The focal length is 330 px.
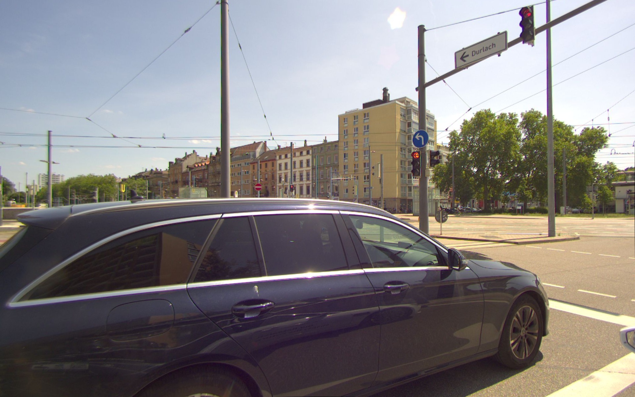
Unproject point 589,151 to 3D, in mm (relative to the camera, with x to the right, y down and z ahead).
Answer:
(58201, -10168, 70246)

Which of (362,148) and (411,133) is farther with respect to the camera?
(362,148)

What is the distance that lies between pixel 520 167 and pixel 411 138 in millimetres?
63138

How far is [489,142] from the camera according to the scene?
58827 millimetres

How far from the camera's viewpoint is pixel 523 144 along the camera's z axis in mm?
61426

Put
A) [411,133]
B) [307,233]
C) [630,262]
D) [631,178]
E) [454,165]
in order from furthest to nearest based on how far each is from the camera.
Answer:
[631,178] > [454,165] > [411,133] > [630,262] > [307,233]

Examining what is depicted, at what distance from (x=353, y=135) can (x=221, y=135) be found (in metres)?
68.4

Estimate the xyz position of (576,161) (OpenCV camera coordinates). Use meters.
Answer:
(49.69, -7.24, 63.12)

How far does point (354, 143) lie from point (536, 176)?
122 ft

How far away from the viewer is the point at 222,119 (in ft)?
30.2

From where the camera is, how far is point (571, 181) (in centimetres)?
6239

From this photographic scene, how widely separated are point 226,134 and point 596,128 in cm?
8342

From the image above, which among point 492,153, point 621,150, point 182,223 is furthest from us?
point 492,153

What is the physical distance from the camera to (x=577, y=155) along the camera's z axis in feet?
206

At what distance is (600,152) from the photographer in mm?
25490

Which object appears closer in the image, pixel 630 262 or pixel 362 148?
pixel 630 262

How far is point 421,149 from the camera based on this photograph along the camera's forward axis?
244 ft

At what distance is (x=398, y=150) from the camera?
6939cm

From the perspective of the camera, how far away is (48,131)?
26.0 m

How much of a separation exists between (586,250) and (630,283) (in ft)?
15.3

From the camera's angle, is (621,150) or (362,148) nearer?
(621,150)

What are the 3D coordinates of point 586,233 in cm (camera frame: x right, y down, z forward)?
(1288, 150, 1575)

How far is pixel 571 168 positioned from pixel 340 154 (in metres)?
46.1
